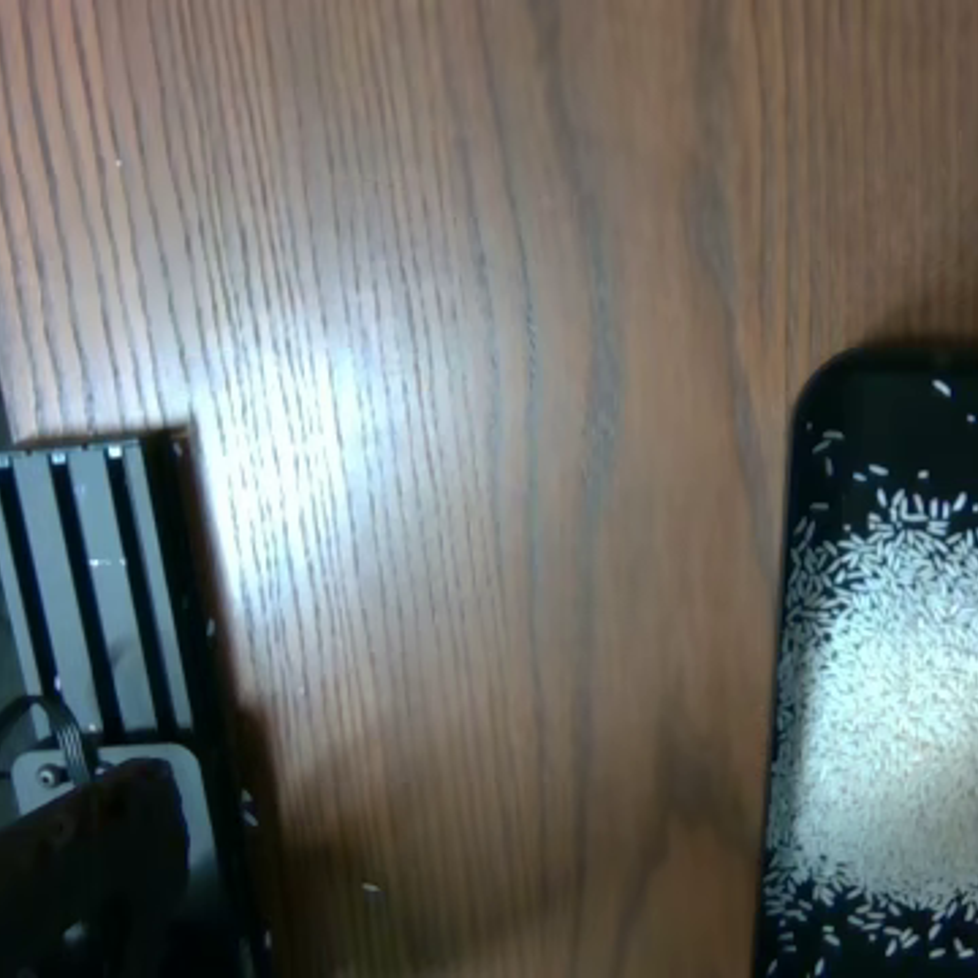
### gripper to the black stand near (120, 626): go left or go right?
left

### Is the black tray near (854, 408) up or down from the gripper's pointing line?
down

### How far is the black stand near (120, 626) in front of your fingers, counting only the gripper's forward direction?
18.4 centimeters

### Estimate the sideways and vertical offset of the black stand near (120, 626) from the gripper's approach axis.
16.3 centimeters to the left, 10.6 centimeters down

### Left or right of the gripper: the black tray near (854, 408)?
right

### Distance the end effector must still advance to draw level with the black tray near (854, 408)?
20.4 centimeters

